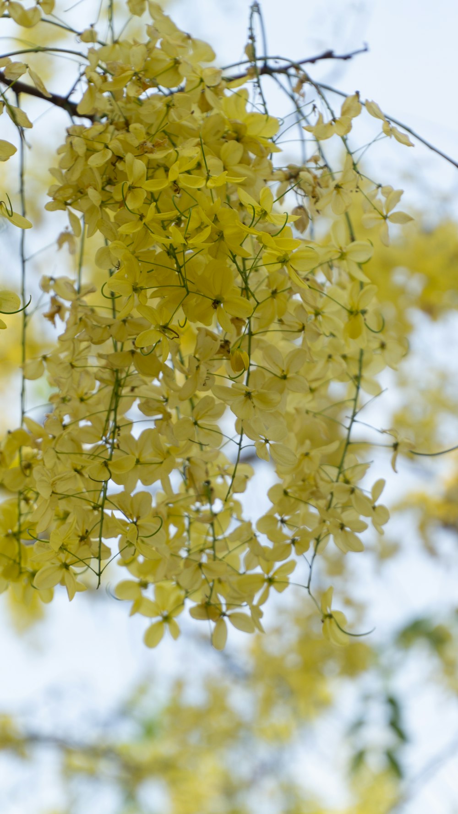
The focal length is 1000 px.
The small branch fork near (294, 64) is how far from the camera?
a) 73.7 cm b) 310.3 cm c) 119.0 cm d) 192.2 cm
a
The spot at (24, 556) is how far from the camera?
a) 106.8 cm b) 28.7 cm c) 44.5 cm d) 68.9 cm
d
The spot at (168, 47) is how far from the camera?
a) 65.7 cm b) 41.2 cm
a
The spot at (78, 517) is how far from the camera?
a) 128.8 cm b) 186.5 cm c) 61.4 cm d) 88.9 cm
c
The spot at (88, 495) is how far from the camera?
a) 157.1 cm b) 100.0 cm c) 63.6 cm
c
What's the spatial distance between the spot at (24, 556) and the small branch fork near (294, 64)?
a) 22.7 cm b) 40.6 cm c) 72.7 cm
b
